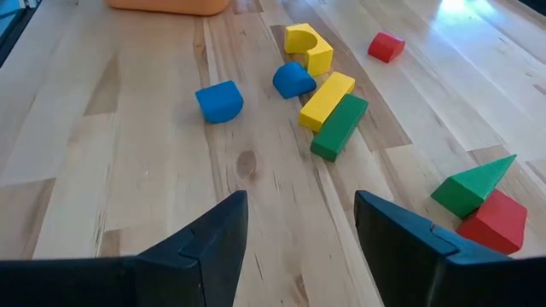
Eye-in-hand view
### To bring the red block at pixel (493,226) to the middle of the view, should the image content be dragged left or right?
left

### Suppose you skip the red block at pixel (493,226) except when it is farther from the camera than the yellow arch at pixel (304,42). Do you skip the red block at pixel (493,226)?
yes

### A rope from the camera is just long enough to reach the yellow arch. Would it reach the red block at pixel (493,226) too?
yes

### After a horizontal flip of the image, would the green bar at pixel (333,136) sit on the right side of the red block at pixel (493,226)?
yes

